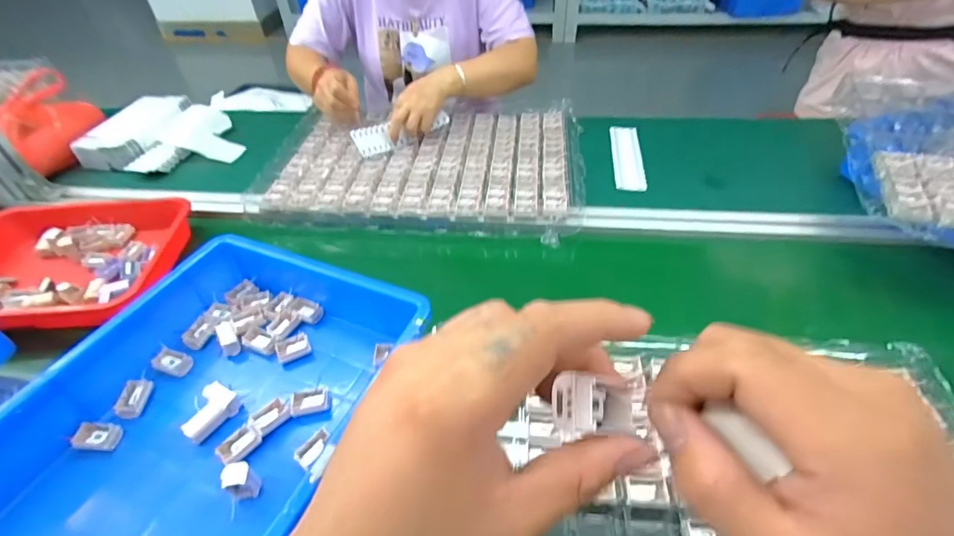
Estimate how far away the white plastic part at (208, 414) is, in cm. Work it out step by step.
Endpoints: (227, 387), (194, 443)
Real size ≈ 6.3 cm
Size in pixels = sqrt((227 - 194)^2 + (443 - 387)^2) = 65 px
Focal length ≈ 470 px
Distance from the camera = focal length * real size / size in pixels = 470 * 6.3 / 65 = 45.6 cm
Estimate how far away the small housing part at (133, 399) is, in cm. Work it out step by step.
Endpoints: (143, 378), (122, 419)
Real size ≈ 4.6 cm
Size in pixels = sqrt((143 - 122)^2 + (419 - 378)^2) = 46 px
Distance from the camera = focal length * real size / size in pixels = 470 * 4.6 / 46 = 47.0 cm
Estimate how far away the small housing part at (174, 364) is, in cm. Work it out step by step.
Endpoints: (154, 356), (191, 369)
Real size ≈ 4.2 cm
Size in pixels = sqrt((191 - 154)^2 + (369 - 356)^2) = 39 px
Distance from the camera = focal length * real size / size in pixels = 470 * 4.2 / 39 = 50.6 cm
